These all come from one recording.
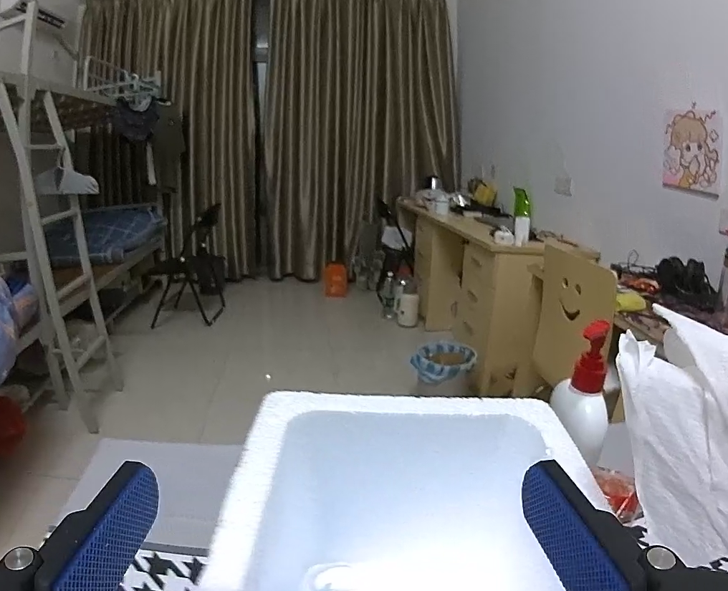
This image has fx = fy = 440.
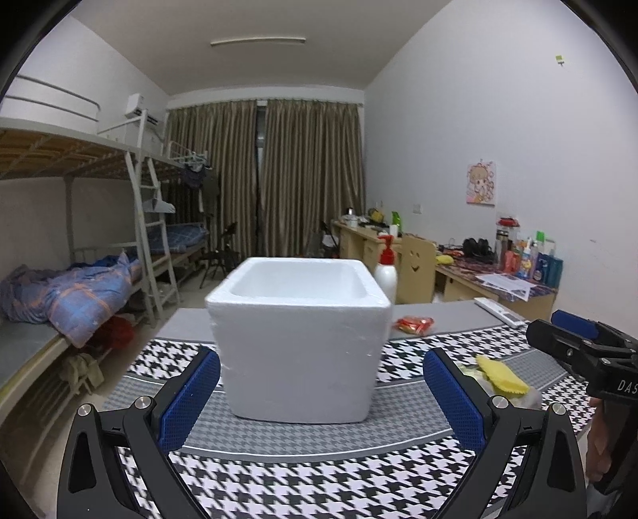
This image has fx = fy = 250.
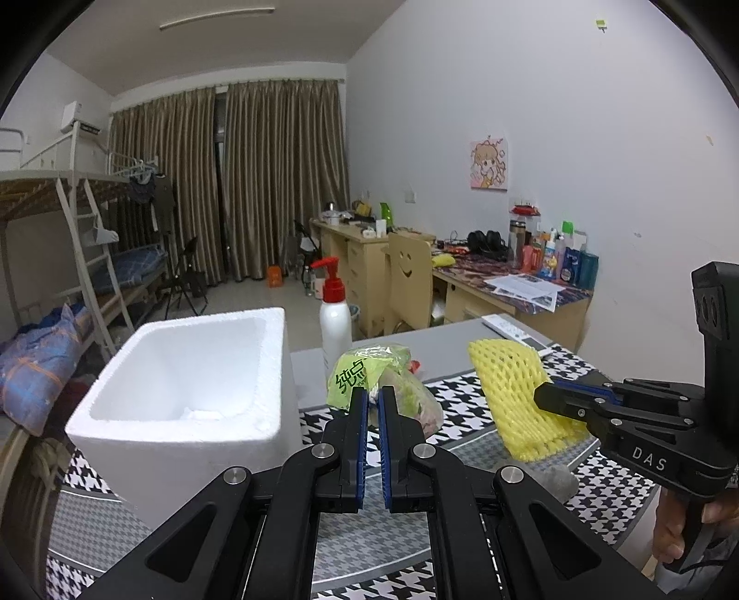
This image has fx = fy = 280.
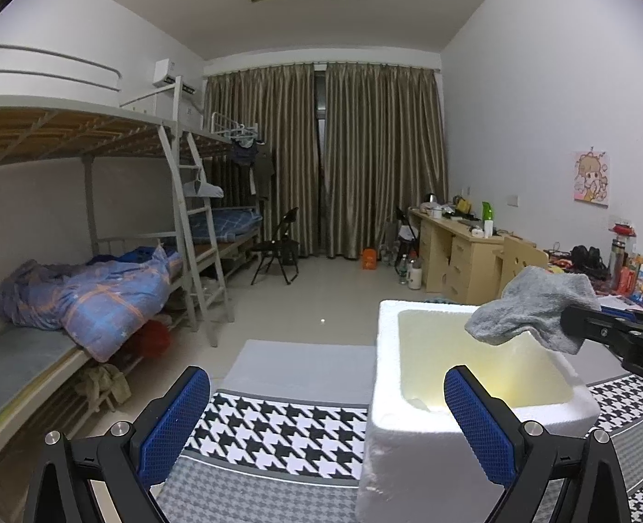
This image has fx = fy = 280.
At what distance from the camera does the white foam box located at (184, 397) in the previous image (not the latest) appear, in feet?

0.9 feet

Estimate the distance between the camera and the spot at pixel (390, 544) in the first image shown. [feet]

0.9 feet

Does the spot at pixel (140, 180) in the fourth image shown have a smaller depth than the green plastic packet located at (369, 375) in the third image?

nope

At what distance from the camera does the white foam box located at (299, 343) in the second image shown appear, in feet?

0.7 feet

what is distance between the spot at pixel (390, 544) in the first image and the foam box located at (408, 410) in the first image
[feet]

0.3 feet

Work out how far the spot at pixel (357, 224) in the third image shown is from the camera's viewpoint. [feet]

8.2 feet

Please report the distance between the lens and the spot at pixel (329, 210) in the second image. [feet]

12.2 feet

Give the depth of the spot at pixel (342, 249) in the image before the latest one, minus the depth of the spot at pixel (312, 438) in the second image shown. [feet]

7.1 feet

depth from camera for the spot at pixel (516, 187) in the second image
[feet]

3.3 feet

